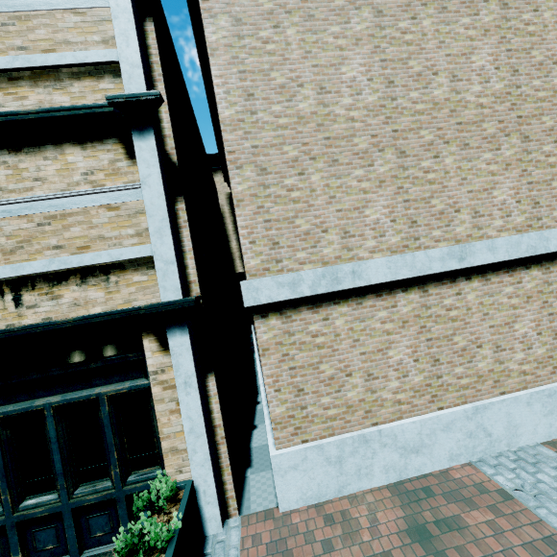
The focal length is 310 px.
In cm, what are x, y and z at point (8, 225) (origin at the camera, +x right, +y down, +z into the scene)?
(-372, -73, 432)

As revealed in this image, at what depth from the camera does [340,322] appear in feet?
15.9

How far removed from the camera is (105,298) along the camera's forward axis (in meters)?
4.44

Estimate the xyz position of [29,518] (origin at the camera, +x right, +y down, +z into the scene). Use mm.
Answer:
(-3523, 3394, 4412)

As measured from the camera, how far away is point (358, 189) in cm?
491

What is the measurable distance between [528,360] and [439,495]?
2.75 m

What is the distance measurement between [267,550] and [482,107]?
7.51 m

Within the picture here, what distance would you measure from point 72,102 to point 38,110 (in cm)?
45

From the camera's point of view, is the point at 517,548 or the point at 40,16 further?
the point at 40,16

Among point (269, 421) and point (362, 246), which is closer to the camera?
point (362, 246)

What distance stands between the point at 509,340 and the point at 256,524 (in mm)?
4998

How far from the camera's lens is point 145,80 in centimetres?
446

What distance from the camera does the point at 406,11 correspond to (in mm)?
5044

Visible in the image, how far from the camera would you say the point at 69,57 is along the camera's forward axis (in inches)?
172

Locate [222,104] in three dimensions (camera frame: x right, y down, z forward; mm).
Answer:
(-847, -2644, 4702)

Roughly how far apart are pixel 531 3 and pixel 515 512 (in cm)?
806

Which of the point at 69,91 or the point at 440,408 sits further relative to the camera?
the point at 440,408

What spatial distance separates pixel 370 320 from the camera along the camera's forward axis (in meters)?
4.90

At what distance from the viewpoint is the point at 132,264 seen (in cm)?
448

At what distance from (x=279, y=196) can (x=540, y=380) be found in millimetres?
5456

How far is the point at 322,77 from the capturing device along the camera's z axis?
487 centimetres
